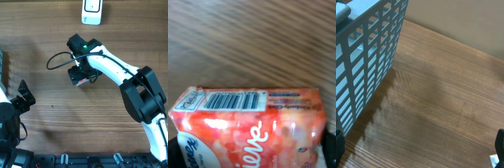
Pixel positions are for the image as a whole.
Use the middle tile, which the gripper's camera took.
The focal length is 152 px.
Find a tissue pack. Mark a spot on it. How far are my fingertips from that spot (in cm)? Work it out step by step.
Where the fingertips would meet: at (257, 139), depth ≈ 9.5 cm
Tissue pack: at (249, 126), depth ≈ 6.5 cm
Ahead = object depth - fingertip depth = 6.5 - 9.5 = -3.0 cm
Right of the fingertips ≈ -0.3 cm
Down from the fingertips ≈ -1.7 cm
Straight-line distance = sqrt(ahead^2 + right^2 + down^2) = sqrt((-3.0)^2 + (-0.3)^2 + (-1.7)^2) = 3.5 cm
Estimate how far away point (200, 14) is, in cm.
7.9
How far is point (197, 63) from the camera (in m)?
0.09
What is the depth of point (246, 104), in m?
0.07
